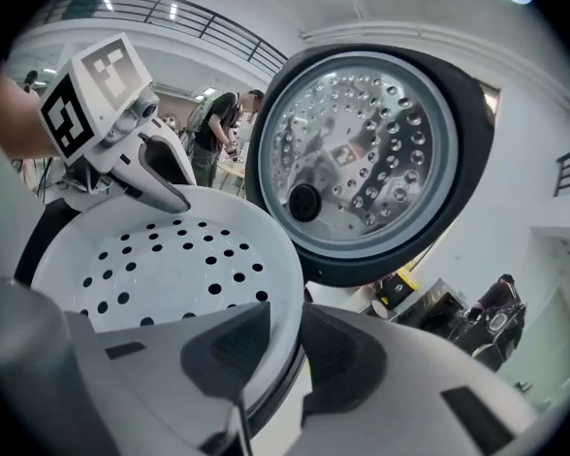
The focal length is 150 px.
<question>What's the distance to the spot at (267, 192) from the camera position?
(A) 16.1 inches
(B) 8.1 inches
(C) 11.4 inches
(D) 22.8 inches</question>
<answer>B</answer>
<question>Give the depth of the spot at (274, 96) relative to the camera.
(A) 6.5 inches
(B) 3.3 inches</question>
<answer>A</answer>
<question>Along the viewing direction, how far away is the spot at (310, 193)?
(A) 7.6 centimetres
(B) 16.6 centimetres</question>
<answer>B</answer>
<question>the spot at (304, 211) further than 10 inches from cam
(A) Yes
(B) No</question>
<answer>B</answer>
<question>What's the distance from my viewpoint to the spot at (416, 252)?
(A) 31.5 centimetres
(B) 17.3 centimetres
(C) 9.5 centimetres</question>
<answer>C</answer>
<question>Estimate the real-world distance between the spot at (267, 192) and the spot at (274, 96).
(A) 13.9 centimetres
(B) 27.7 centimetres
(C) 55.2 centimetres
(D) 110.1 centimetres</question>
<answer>A</answer>
